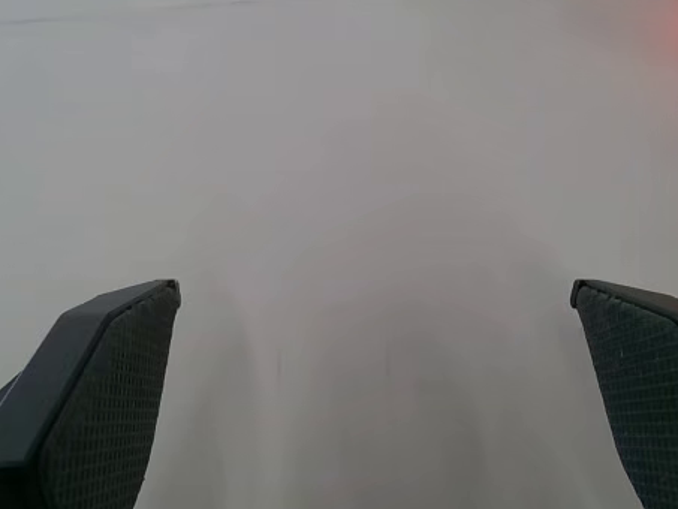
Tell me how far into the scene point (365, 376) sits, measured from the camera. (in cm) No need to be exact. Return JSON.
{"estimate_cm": 12}

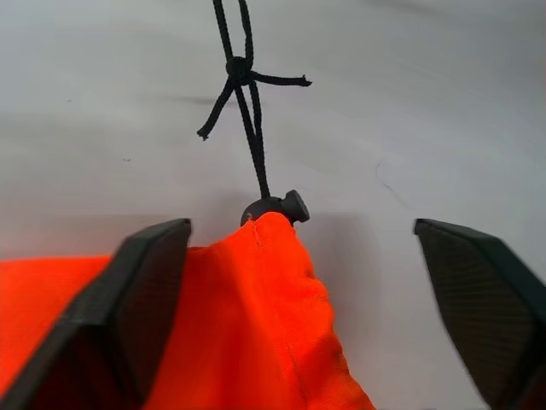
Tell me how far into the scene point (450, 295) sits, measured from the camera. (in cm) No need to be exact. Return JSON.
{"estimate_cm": 8}

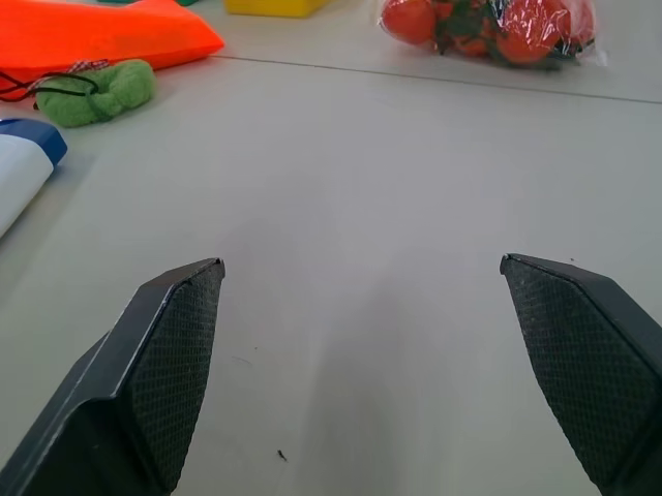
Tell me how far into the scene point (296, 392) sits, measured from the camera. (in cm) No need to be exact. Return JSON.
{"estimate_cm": 13}

